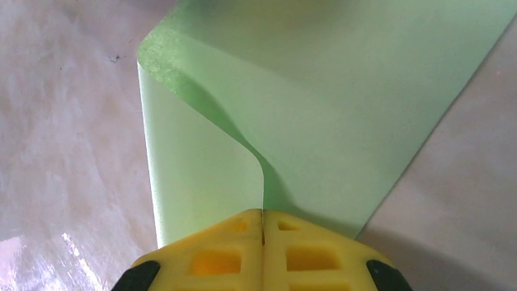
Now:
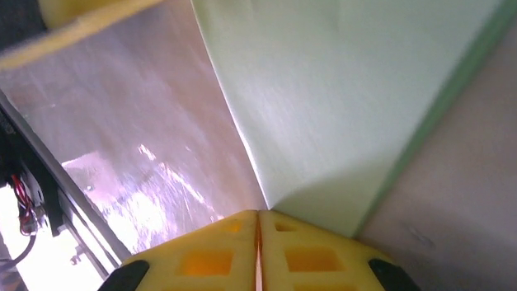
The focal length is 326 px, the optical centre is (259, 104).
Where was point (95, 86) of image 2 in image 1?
[61, 197]
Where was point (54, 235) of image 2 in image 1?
out of view
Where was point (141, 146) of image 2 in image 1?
[86, 261]
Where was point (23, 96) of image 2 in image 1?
out of view
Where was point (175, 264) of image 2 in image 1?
on the gripper
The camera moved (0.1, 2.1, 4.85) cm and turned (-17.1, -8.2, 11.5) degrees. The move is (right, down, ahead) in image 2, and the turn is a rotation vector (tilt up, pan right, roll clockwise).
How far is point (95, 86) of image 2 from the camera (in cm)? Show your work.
Same point in image 1: (61, 197)
Lens distortion: small
Without the rotation = (61, 197) rotated by (17.1, 8.2, -11.5) degrees = (138, 124)
Disparity in x = 138 - 95 = 43 px
Pixels from centre = 138 - 259 = -121 px
Depth = (focal length · move right - pixels from centre · move ahead) / disparity = (326 · 0.1 - (-121) · 4.85) / 43 = (32.6 - (-586.85)) / 43 = 619.45 / 43 = 14.4 cm
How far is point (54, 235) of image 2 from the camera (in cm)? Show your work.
Same point in image 1: out of view, so can't triangulate
Depth by eye ≈ 27.7 cm
